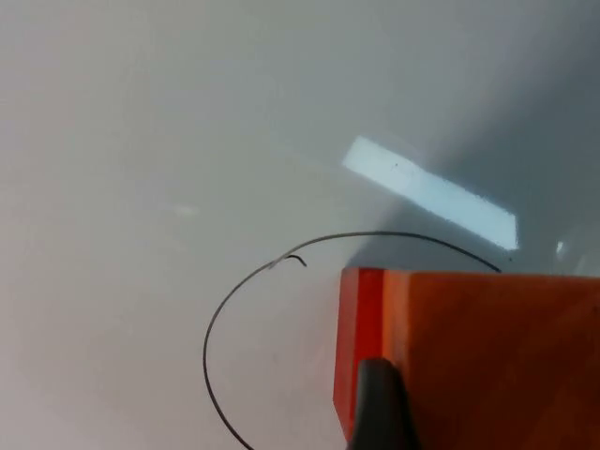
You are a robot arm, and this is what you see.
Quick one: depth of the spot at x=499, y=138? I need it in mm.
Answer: It's about 214 mm away.
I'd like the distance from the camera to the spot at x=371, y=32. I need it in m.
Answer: Somewhere near 0.217 m.
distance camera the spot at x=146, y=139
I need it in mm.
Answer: 214 mm.
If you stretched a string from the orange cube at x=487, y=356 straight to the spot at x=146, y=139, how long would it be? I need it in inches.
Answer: Approximately 6.0 in.
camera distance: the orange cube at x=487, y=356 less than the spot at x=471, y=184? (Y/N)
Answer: Y.
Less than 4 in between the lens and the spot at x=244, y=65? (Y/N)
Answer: N.
